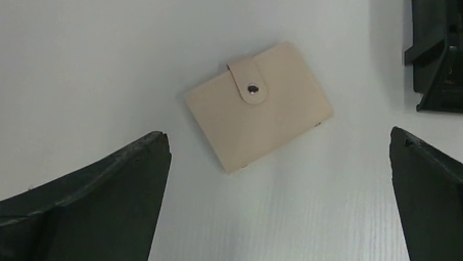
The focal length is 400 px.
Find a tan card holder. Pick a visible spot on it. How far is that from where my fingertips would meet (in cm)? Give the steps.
Where the fingertips would meet: pixel (277, 140), depth ≈ 14.9 cm
Tan card holder: pixel (255, 107), depth ≈ 33.5 cm
Ahead = object depth - fingertip depth = 33.5 - 14.9 = 18.6 cm
Right of the fingertips ≈ -1.8 cm
Down from the fingertips ≈ -0.3 cm
Straight-line distance = √(ahead² + right² + down²) = √(18.6² + (-1.8)² + (-0.3)²) = 18.7 cm
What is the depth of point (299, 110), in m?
0.343
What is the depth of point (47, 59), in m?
0.332
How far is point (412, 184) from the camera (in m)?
0.122
